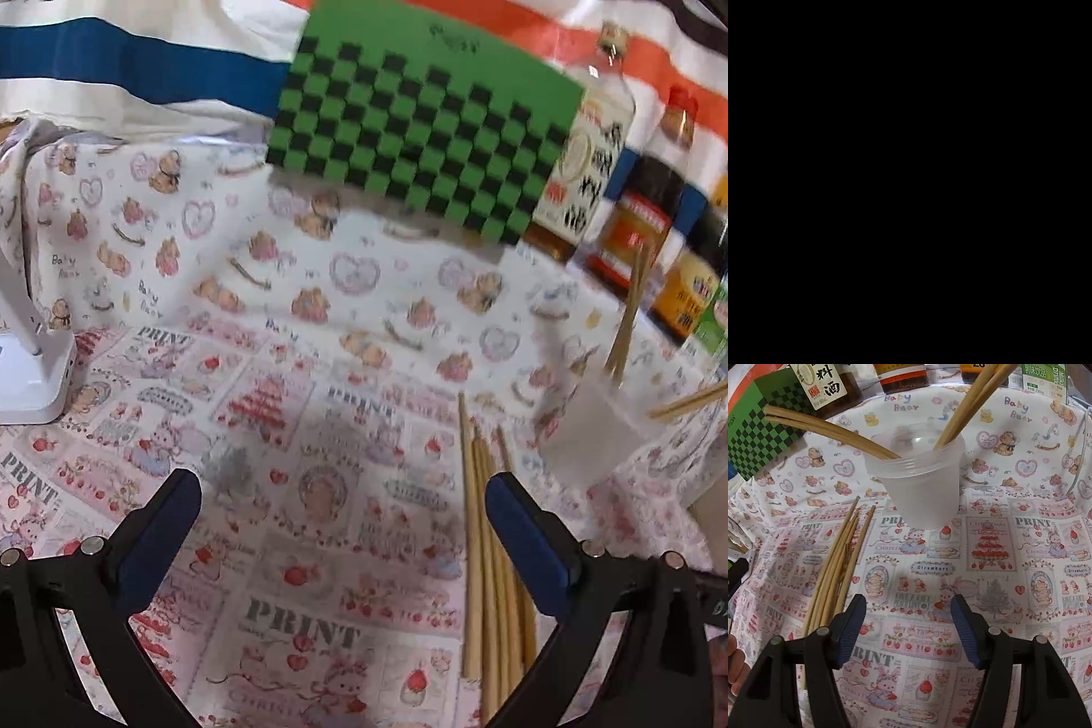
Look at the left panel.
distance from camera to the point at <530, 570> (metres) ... 0.070
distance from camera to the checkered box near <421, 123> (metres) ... 0.163
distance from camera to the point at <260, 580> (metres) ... 0.132
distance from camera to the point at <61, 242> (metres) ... 0.226
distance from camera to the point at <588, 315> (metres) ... 0.245
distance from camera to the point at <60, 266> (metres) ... 0.235
